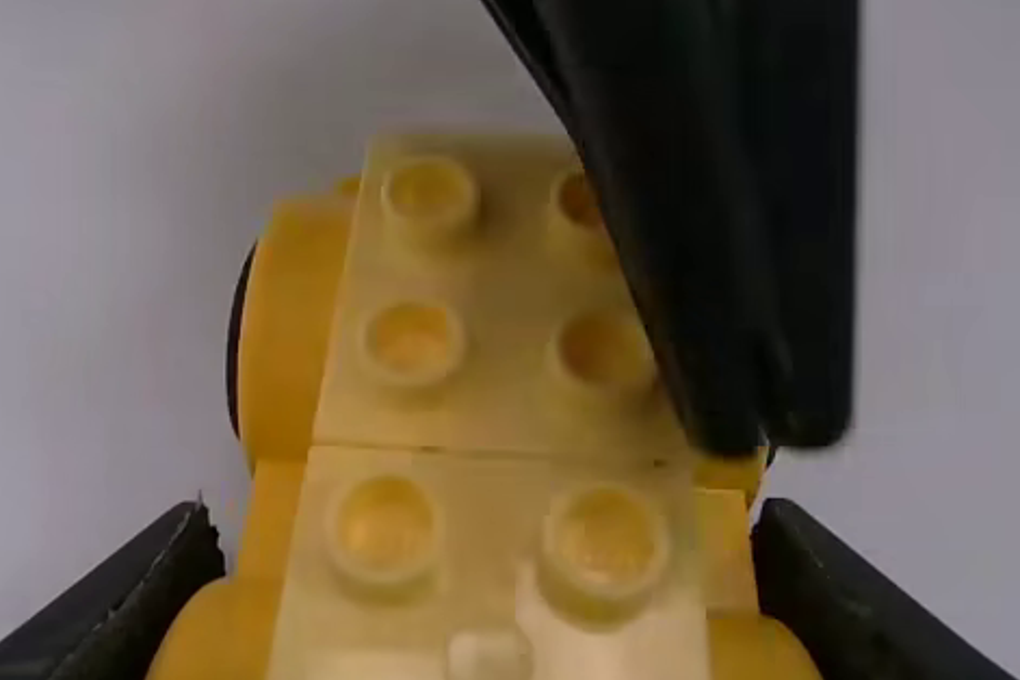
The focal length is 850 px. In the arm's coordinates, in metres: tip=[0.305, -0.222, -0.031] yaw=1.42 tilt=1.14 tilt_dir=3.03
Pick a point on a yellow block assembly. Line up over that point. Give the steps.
Yellow block assembly: pixel (490, 629)
Where the gripper would land: (469, 553)
Gap right in the image ≈ 0.003 m
Gap up in the image ≈ -0.016 m
Image right, in the arm's axes = (cos(yaw), sin(yaw)) = (cos(1.42), sin(1.42)) = (0.150, 0.989)
Image up, in the arm's axes = (-sin(yaw), cos(yaw)) = (-0.989, 0.150)
Move = gap right · image right + gap up · image up = 0.003 · (0.150, 0.989) + (-0.016) · (-0.989, 0.150) = (0.016, 0.001) m
Goal = tip + move = (0.305, -0.222) + (0.016, 0.001) = (0.321, -0.221) m
Length of the move = √(0.016² + 0.001²) = 0.016 m
Lined up already (within 0.02 m)? 0.016 < 0.02, so yes
